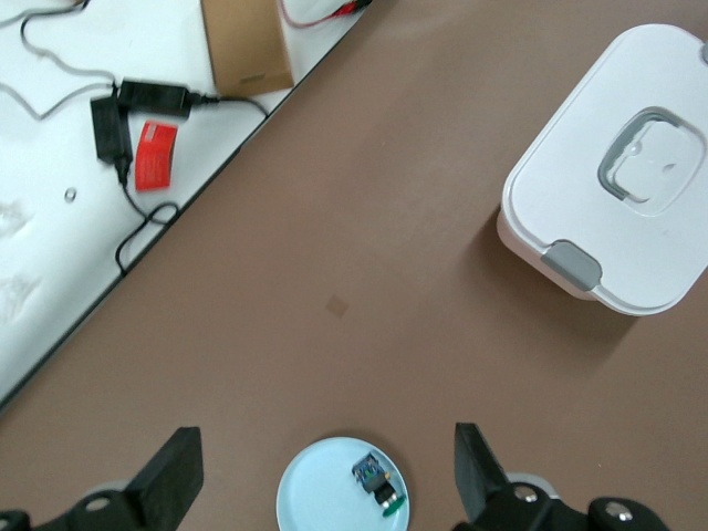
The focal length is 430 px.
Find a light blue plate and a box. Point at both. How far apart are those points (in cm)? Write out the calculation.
Light blue plate: at (321, 497), depth ≈ 60.6 cm
Box: at (245, 30), depth ≈ 68.6 cm
Gap in the image plane ≈ 72.2 cm
Depth gap = 68.6 − 60.6 = 8.0 cm
Total distance = √(gap in the image plane² + depth gap²) = √(72.2² + 8.0²) = 72.6 cm
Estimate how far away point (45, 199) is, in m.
0.687
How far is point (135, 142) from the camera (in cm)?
69.3
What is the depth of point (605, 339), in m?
0.614
